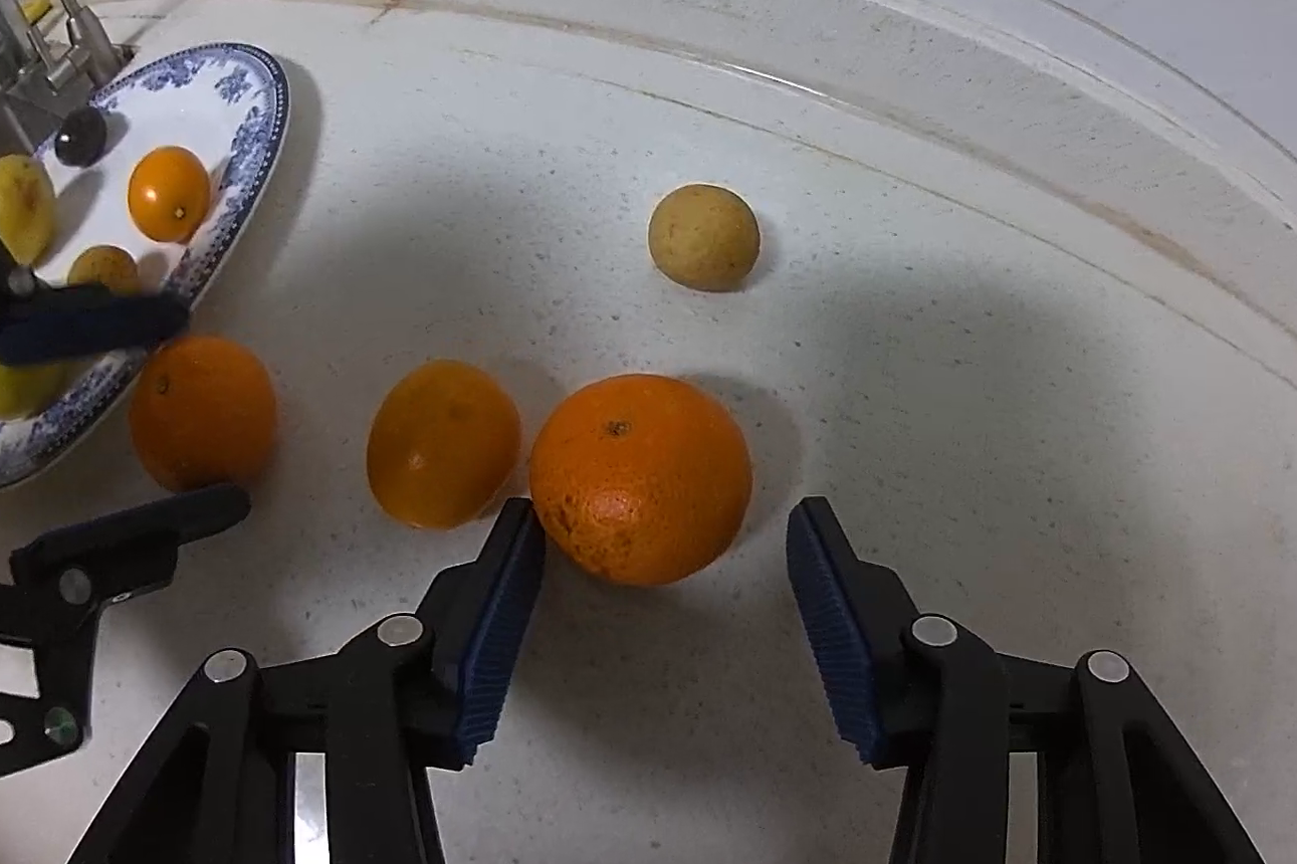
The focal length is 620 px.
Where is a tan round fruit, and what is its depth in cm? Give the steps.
Position in the image: (703, 237)
Endpoints: (648, 237), (760, 237)
Size in pixels = 760 − 648 = 112 px
Actual size ≈ 2.7 cm
Depth = focal length × actual size ÷ size in pixels = 620 × 2.7 ÷ 112 = 14.9 cm
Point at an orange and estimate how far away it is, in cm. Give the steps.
Position in the image: (642, 463)
Endpoints: (530, 479), (751, 479)
Size in pixels = 751 − 530 = 221 px
Actual size ≈ 3.9 cm
Depth = focal length × actual size ÷ size in pixels = 620 × 3.9 ÷ 221 = 10.9 cm
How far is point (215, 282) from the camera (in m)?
0.156
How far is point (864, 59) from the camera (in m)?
0.183
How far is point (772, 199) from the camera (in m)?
0.177
